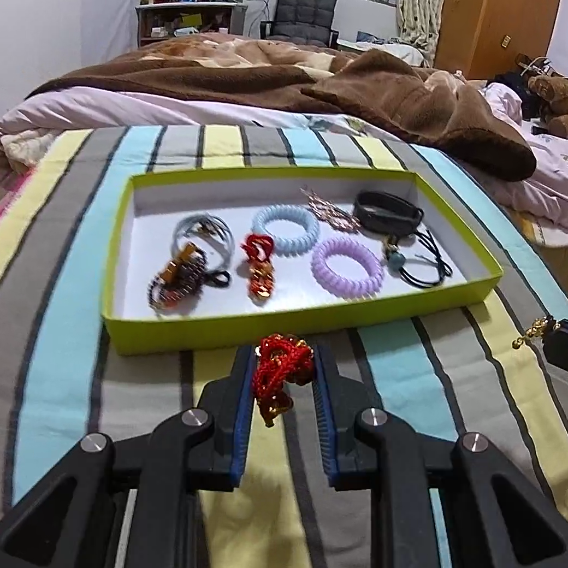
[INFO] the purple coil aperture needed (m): 0.055
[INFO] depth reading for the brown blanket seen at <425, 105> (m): 0.611
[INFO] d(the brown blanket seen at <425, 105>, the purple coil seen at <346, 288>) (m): 0.588
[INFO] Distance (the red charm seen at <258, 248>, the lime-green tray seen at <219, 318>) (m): 0.079
